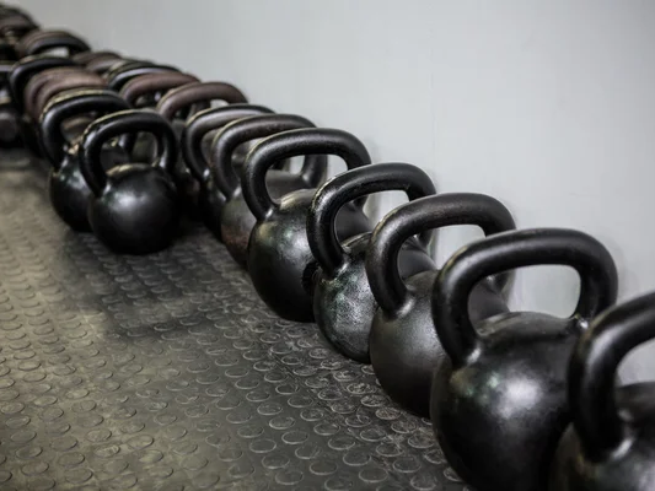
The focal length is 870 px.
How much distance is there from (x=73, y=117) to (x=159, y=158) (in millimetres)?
738

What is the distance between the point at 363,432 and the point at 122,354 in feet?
2.27

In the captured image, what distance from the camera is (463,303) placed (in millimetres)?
1425

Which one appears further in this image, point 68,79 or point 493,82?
point 68,79

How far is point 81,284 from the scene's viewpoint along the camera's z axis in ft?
8.47

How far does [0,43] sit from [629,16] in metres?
4.06

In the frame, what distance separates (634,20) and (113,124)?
5.12ft

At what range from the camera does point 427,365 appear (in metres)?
1.66

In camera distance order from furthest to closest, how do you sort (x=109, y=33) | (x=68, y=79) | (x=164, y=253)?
(x=109, y=33)
(x=68, y=79)
(x=164, y=253)

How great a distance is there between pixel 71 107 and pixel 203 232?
1.96 feet

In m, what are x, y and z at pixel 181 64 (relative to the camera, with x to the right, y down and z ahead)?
(-0.69, -0.85, 4.06)

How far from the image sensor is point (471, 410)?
55.7 inches

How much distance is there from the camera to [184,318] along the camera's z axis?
232 cm

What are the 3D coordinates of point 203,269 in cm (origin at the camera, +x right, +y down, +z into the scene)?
(-38, 7, 266)

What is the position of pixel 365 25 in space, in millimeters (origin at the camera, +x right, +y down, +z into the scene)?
(107, -617, 2426)

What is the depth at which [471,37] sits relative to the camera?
79.2 inches

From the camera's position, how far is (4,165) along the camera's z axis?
399 cm

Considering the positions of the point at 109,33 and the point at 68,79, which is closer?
the point at 68,79

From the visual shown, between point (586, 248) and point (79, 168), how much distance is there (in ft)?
5.95

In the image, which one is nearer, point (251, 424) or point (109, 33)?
point (251, 424)

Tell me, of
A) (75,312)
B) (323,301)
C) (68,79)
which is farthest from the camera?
(68,79)

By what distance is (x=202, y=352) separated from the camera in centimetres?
212

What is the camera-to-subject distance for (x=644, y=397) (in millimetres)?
1256
